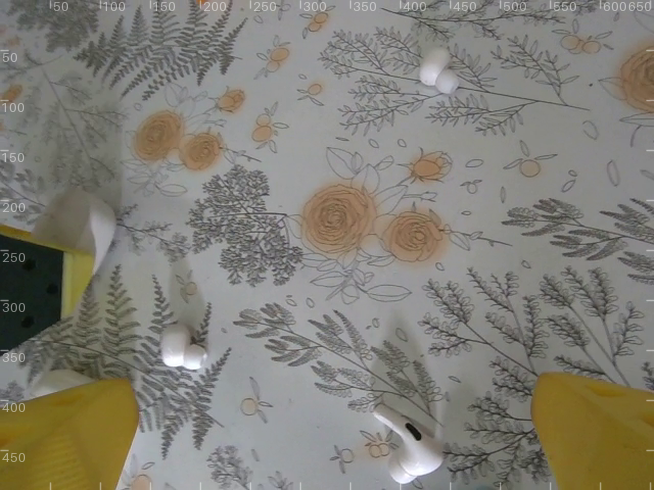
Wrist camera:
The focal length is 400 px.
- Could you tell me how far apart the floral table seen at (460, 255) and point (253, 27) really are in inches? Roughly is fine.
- As the crow flies, the floral table seen at (460, 255) to point (253, 27) is 9 inches.
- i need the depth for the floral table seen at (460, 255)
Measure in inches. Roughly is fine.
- The distance between the lens and the floral table seen at (460, 255) is 7 inches.
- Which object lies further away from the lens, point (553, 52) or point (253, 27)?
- Of point (553, 52) and point (253, 27), the one sitting further away is point (253, 27).
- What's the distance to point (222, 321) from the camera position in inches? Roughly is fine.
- From the viewpoint of this photo, point (222, 321) is 8 inches away.
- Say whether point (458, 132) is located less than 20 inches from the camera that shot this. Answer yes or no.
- Yes
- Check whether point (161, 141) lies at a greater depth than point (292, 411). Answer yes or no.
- Yes
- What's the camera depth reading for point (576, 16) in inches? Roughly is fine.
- In this image, the depth of point (576, 16) is roughly 8 inches.
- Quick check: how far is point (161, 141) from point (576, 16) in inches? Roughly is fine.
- The Euclidean distance from point (161, 141) to point (576, 16) measures 10 inches.
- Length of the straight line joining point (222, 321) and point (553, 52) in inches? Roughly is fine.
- The Euclidean distance from point (222, 321) to point (553, 52) measures 9 inches.
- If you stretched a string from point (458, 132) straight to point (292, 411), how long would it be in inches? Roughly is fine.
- The actual distance between point (458, 132) and point (292, 411) is close to 6 inches.
